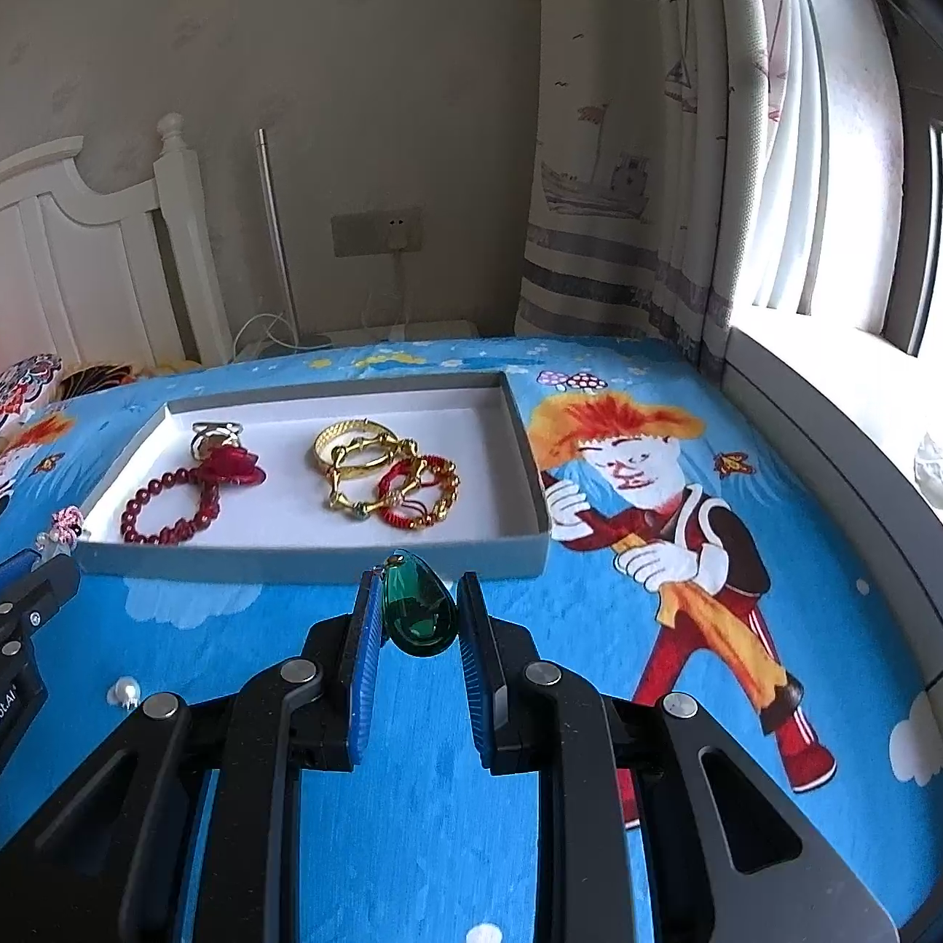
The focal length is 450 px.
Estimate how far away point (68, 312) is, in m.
0.809
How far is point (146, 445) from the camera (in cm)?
32.0
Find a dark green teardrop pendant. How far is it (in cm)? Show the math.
Location: (419, 607)
Edges: (420, 558), (420, 657)
Size in the image = 657 − 558 = 99 px
Physical size ≈ 2.9 cm
Depth = focal length × physical size ÷ size in the image = 450 × 2.9 ÷ 99 = 13.2 cm
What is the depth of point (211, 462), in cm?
28.6
